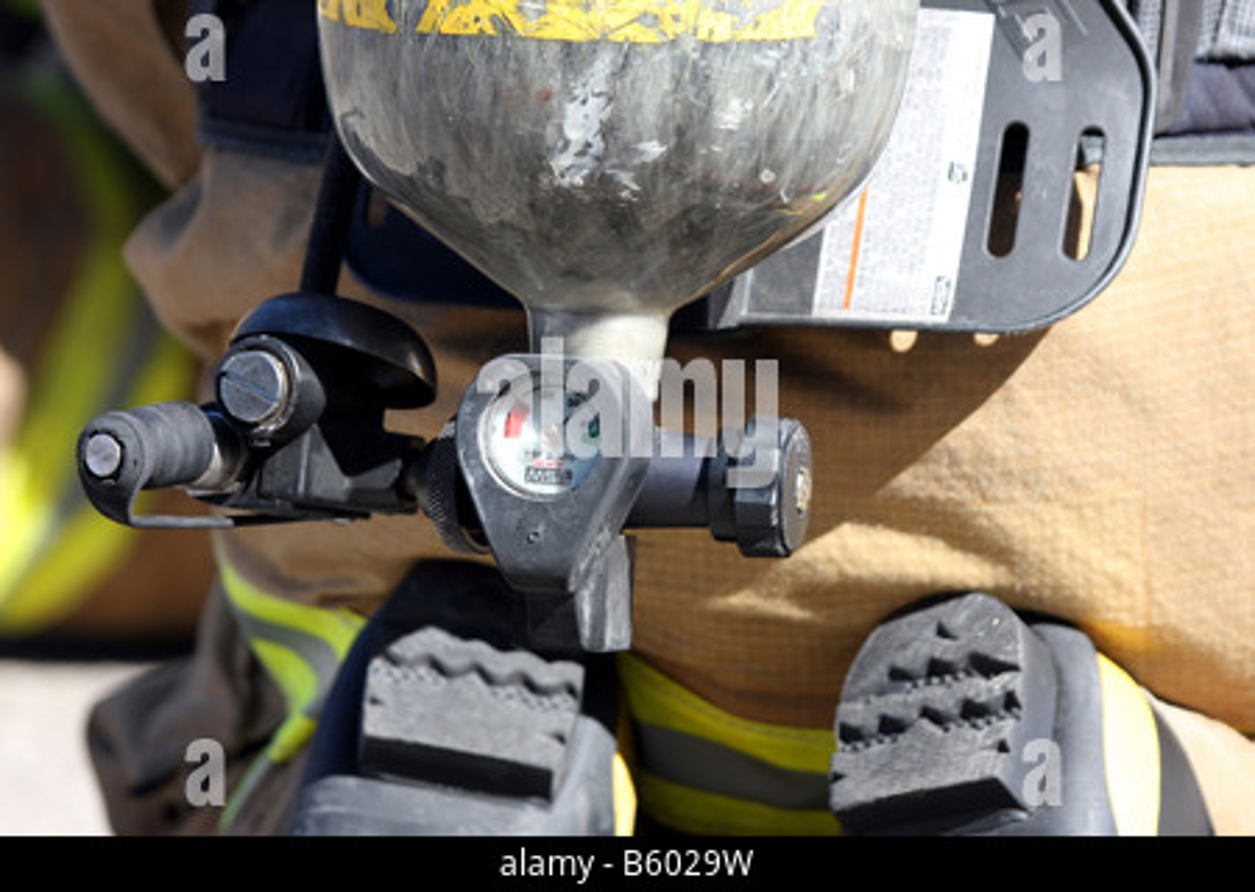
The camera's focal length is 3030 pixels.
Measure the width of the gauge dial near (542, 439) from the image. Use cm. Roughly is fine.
Width-wise, the gauge dial near (542, 439) comes in at 3 centimetres.
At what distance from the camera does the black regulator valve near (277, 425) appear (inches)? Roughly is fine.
In this image, the depth of the black regulator valve near (277, 425) is roughly 36 inches.
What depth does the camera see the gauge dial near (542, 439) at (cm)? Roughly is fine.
The gauge dial near (542, 439) has a depth from the camera of 86 centimetres.
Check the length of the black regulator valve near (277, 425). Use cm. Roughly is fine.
The maximum extent of the black regulator valve near (277, 425) is roughly 11 centimetres.
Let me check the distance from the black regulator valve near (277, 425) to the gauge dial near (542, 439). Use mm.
Taking depth into account, the black regulator valve near (277, 425) and the gauge dial near (542, 439) are 93 millimetres apart.
